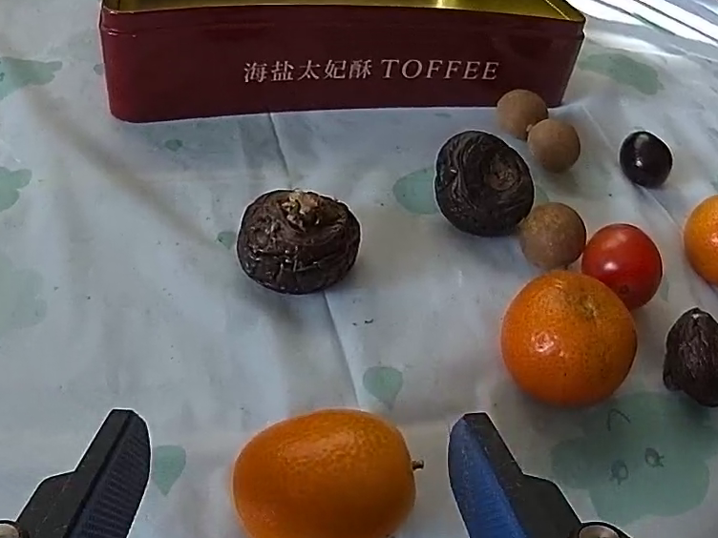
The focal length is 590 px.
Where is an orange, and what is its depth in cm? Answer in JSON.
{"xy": [567, 334], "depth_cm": 14.7}
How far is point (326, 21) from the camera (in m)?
0.226
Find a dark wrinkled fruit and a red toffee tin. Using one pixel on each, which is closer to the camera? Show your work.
Dark wrinkled fruit: at (296, 243), depth: about 17.4 cm
Red toffee tin: at (227, 10), depth: about 21.4 cm
Comparison: 17.4 < 21.4
Answer: dark wrinkled fruit
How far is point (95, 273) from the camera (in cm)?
18.5
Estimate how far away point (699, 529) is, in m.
0.134
